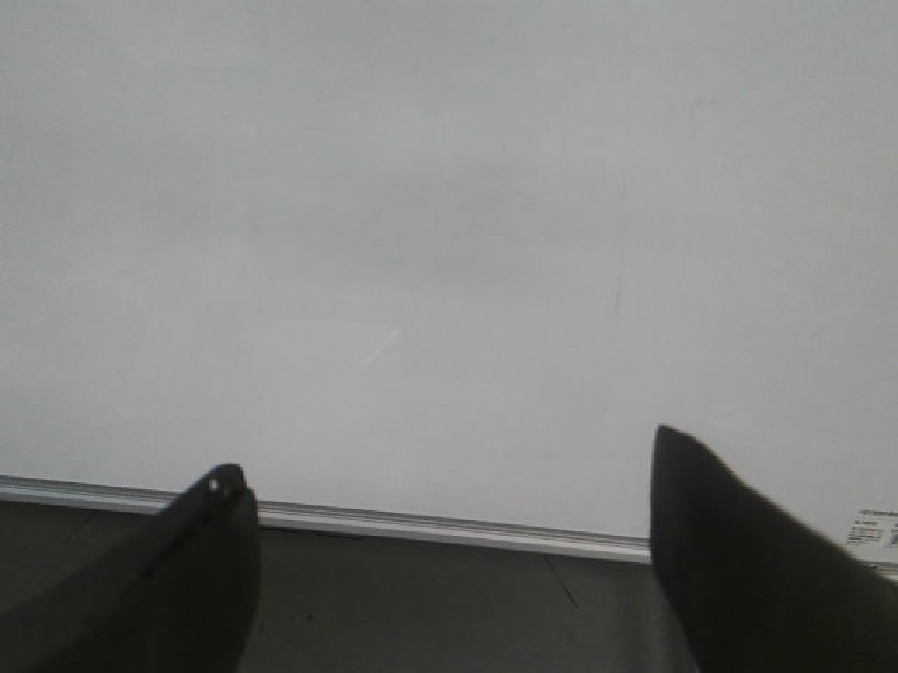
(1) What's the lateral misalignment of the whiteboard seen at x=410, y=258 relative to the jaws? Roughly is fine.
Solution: Left by 2 centimeters
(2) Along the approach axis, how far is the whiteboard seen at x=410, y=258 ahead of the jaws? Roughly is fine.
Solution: 23 centimeters
